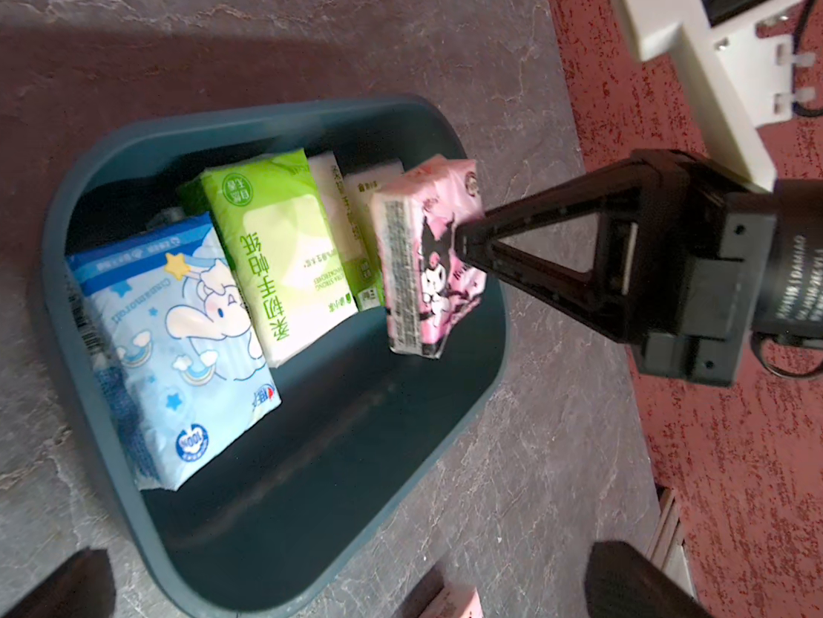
If I push the blue cartoon pack located at (161,297) from its left side, will it move toward the centre or away from the centre of the photo?
toward the centre

A scan reads the image's pixels row by row starting from the top. Which does it reach first, the blue cartoon pack located at (161,297) or the light green pack located at (260,198)?
the light green pack

Which half of a mirrored copy of this photo contains the light green pack located at (260,198), left or right?
right

